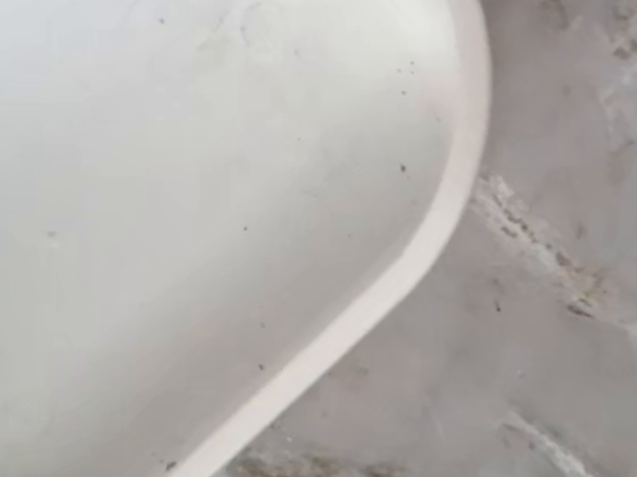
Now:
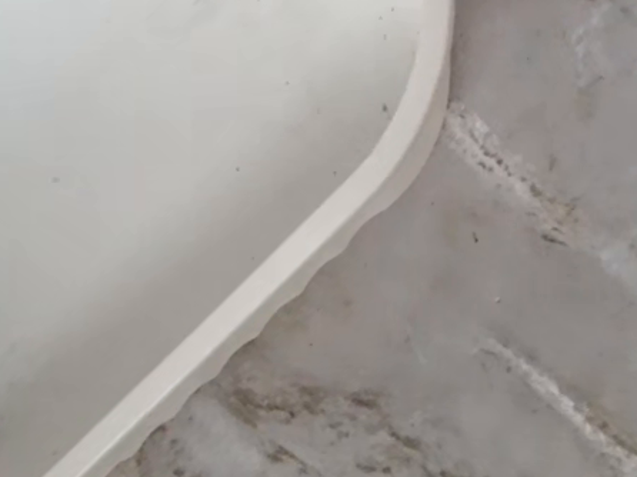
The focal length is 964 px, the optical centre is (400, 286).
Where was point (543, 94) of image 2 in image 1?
[571, 158]
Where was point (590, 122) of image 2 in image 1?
[621, 188]
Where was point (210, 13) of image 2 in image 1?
[216, 59]
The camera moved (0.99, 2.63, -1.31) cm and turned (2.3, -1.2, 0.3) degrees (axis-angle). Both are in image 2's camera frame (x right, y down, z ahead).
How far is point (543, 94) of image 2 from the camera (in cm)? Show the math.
In image 1: (571, 158)
Lens distortion: small, but non-square pixels can throw off triangulation
Depth by eye ≈ 25.2 cm
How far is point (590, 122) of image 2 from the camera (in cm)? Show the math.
In image 1: (621, 188)
Lens distortion: small, but non-square pixels can throw off triangulation
Depth by eye ≈ 24.9 cm
